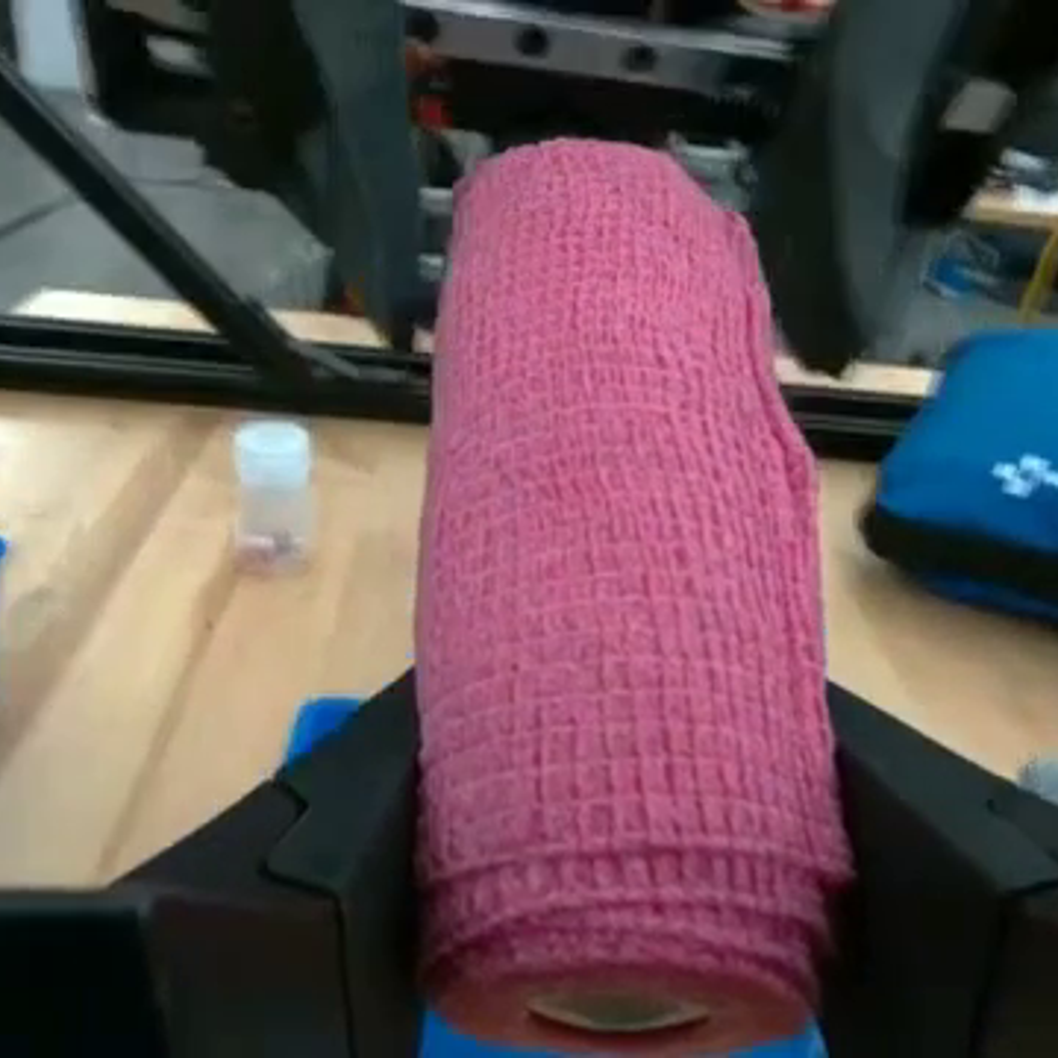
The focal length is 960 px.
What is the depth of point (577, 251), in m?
0.107
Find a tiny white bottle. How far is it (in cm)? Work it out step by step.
Location: (274, 533)
Endpoints: (274, 421), (274, 571)
Apparent size = 571 − 421 = 150 px
Real size ≈ 6.5 cm
Depth = focal length × real size ÷ apparent size = 960 × 6.5 ÷ 150 = 41.6 cm
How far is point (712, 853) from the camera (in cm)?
7.3
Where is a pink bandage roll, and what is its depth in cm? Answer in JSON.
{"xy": [633, 868], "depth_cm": 7.2}
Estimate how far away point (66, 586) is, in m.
0.393
